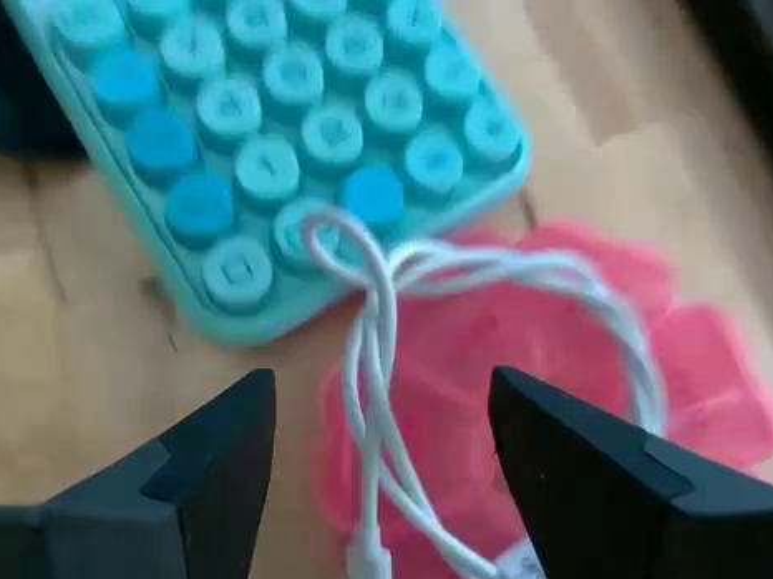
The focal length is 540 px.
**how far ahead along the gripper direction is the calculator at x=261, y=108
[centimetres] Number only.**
6

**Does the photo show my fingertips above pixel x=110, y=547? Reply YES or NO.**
YES

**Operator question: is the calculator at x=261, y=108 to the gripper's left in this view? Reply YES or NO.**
YES

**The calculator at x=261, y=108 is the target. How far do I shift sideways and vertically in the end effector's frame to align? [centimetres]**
left 3; up 5

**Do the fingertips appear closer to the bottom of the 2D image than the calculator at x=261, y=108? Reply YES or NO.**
YES

